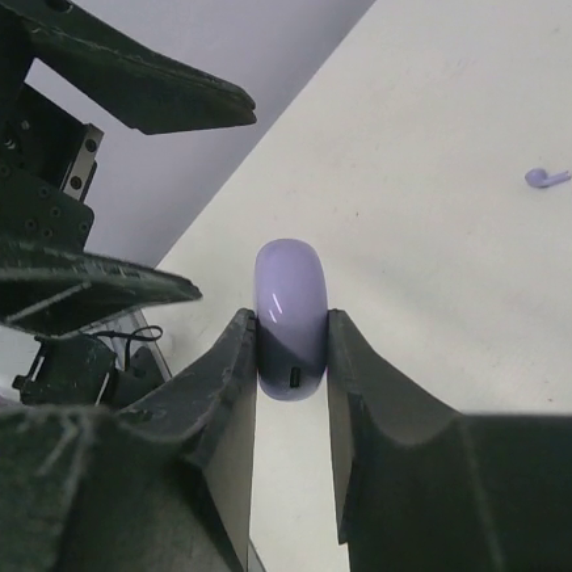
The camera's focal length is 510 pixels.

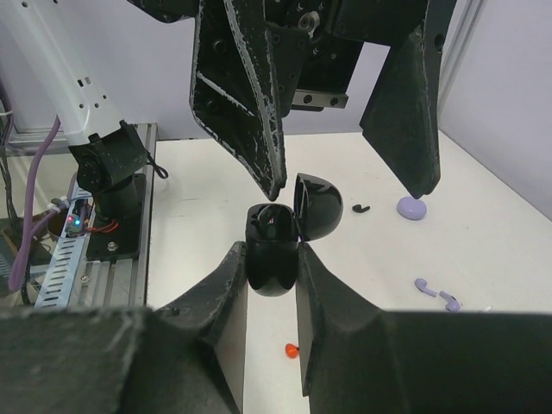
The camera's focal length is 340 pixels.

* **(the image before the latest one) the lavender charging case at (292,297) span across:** 19 millimeters.
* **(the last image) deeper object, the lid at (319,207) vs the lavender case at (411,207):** The lavender case.
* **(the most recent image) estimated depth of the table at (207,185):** 609 millimeters.
